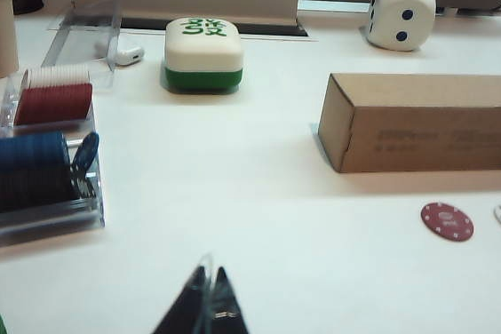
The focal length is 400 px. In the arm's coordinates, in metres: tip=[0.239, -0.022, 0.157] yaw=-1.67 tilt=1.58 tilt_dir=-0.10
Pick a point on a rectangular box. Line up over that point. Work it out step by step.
Rectangular box: pixel (424, 122)
Where the gripper would land: below the picture
Offset right in the picture ≈ 0.156 m
Offset up in the picture ≈ 0.233 m
Picture right, in the arm's axes = (cos(yaw), sin(yaw)) = (cos(-1.67), sin(-1.67)) = (-0.099, -0.995)
Picture up, in the arm's axes = (-sin(yaw), cos(yaw)) = (0.995, -0.099)
Move = offset right × picture right + offset up × picture up = 0.156 × (-0.099, -0.995) + 0.233 × (0.995, -0.099) = (0.216, -0.178) m
Target = tip + move = (0.239, -0.022) + (0.216, -0.178) = (0.455, -0.200) m
Distance to move = √(0.216² + (-0.178)²) = 0.280 m
Lined up to begin with (within 0.02 m)? 0.280 ≥ 0.02, so no
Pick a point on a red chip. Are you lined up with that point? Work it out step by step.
Red chip: pixel (445, 220)
Where the gripper would land: below the picture
Offset right in the picture ≈ 0.165 m
Offset up in the picture ≈ 0.175 m
Picture right, in the arm's axes = (cos(yaw), sin(yaw)) = (cos(-1.67), sin(-1.67)) = (-0.099, -0.995)
Picture up, in the arm's axes = (-sin(yaw), cos(yaw)) = (0.995, -0.099)
Move = offset right × picture right + offset up × picture up = 0.165 × (-0.099, -0.995) + 0.175 × (0.995, -0.099) = (0.158, -0.182) m
Target = tip + move = (0.239, -0.022) + (0.158, -0.182) = (0.397, -0.204) m
Distance to move = √(0.158² + (-0.182)²) = 0.241 m
Lined up (within 0.02 m)? 0.241 ≥ 0.02, so no
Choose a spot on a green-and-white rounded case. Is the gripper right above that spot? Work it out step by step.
Green-and-white rounded case: pixel (202, 54)
Where the gripper would land: below the picture
Offset right in the picture ≈ -0.040 m
Offset up in the picture ≈ 0.339 m
Picture right, in the arm's axes = (cos(yaw), sin(yaw)) = (cos(-1.67), sin(-1.67)) = (-0.099, -0.995)
Picture up, in the arm's axes = (-sin(yaw), cos(yaw)) = (0.995, -0.099)
Move = offset right × picture right + offset up × picture up = -0.040 × (-0.099, -0.995) + 0.339 × (0.995, -0.099) = (0.341, 0.006) m
Target = tip + move = (0.239, -0.022) + (0.341, 0.006) = (0.580, -0.016) m
Distance to move = √(0.341² + 0.006²) = 0.341 m
Lined up (within 0.02 m)? 0.341 ≥ 0.02, so no
